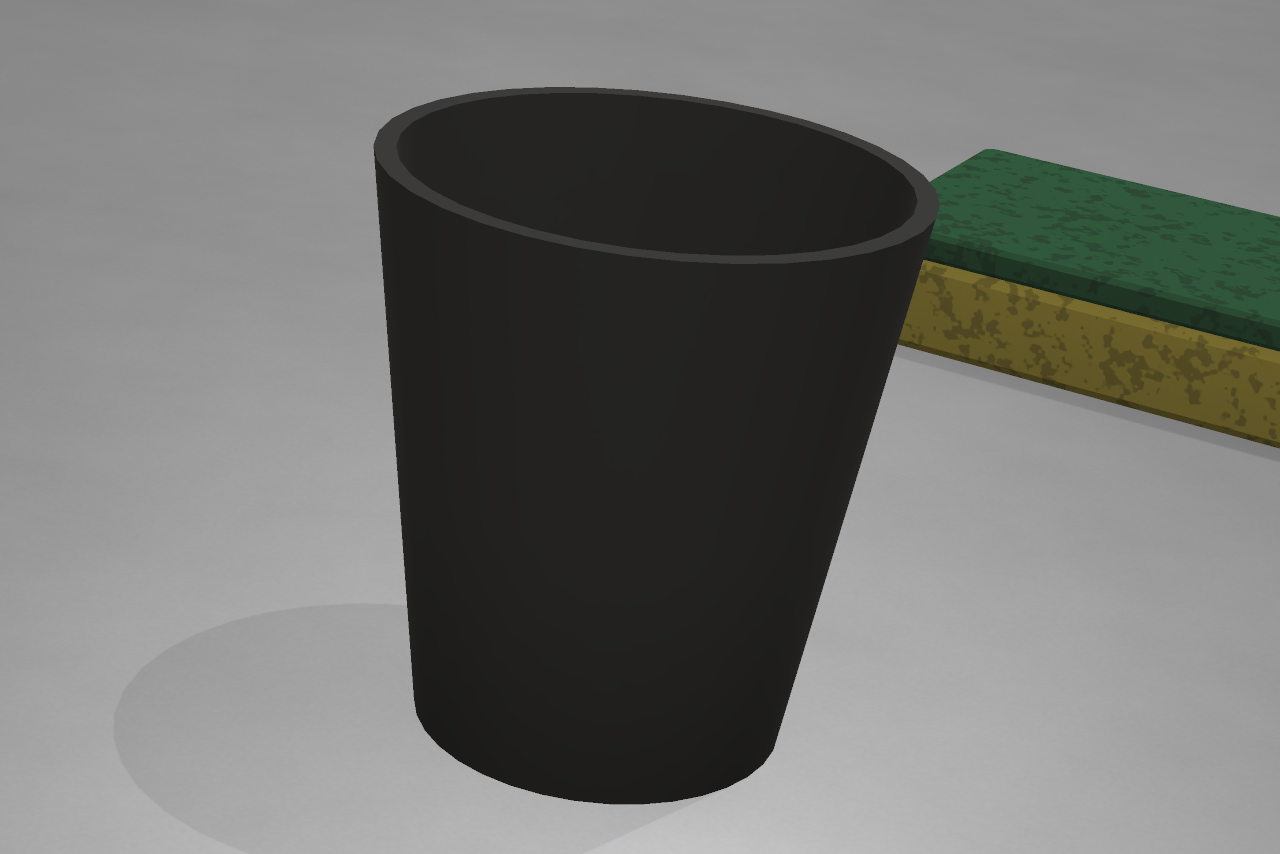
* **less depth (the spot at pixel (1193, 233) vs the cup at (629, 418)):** cup at (629, 418)
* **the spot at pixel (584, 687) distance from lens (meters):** 0.356
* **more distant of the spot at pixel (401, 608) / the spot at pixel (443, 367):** spot at pixel (401, 608)
